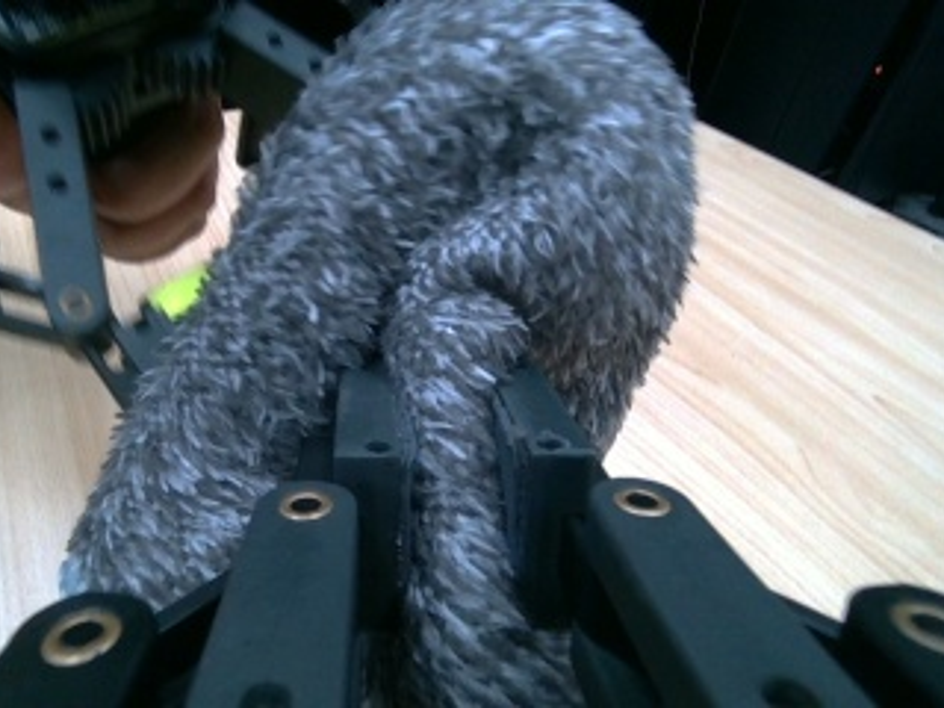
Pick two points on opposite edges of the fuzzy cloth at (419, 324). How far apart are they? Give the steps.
Real span ≈ 6.6 cm
Edge pixels: (215, 260), (634, 393)
Span in the image = √((634 − 215)² + (393 − 260)²) = 440 px
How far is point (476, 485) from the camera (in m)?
0.081
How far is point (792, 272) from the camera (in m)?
0.373
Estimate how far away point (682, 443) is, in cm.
27.2
